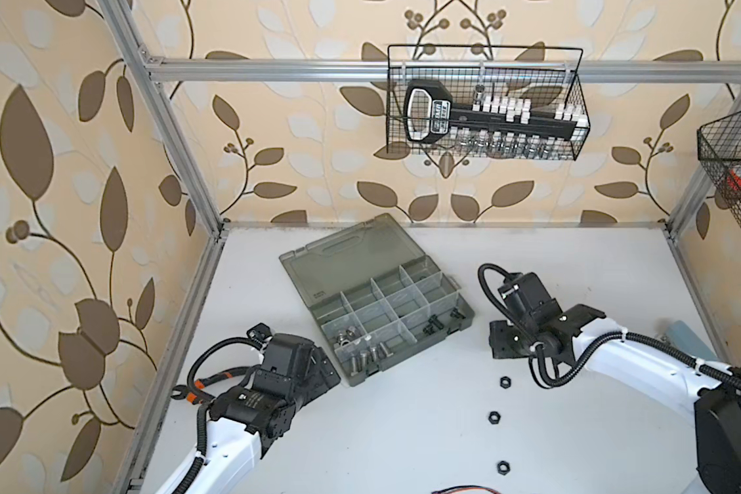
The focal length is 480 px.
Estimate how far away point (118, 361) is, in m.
0.893
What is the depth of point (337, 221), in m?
1.260
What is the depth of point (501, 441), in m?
0.906
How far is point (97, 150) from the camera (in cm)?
83.0
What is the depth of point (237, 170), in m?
1.138
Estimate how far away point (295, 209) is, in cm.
123.7
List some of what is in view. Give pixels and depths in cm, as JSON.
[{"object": "socket set with ratchet", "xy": [487, 124], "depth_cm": 85.2}]
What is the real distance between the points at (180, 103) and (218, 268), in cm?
37.0
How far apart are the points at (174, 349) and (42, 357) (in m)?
0.352
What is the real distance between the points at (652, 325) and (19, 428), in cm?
112.4
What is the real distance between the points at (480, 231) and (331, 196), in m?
0.383
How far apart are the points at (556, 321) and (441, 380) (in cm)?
37.2
